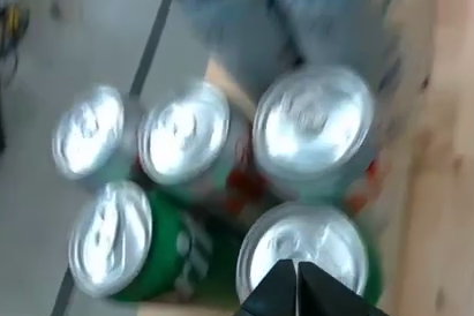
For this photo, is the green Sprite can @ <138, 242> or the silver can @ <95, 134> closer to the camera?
green Sprite can
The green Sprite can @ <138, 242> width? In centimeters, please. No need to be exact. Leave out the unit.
7
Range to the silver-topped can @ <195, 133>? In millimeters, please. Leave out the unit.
190
